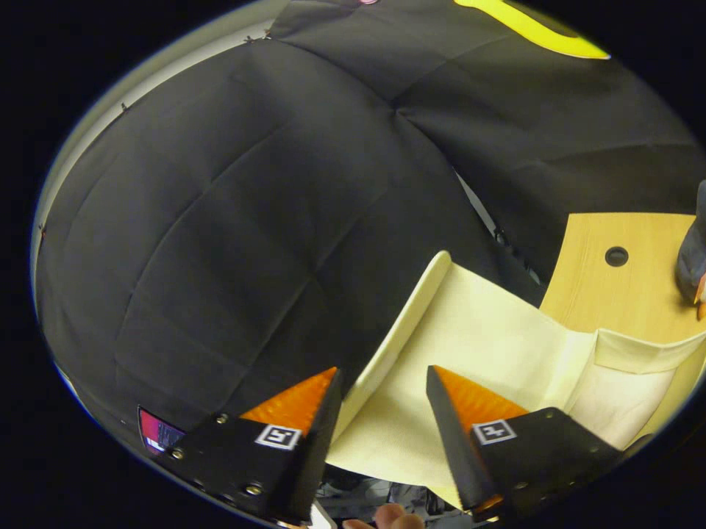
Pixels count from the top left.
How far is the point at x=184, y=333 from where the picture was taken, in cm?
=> 50.4 centimetres
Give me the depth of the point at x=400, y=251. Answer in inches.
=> 26.6 inches
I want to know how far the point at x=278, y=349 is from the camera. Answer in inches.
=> 23.4 inches
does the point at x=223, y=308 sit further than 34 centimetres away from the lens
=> yes
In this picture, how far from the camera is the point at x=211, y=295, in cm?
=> 53.0 centimetres
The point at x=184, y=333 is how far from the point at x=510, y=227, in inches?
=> 43.5 inches
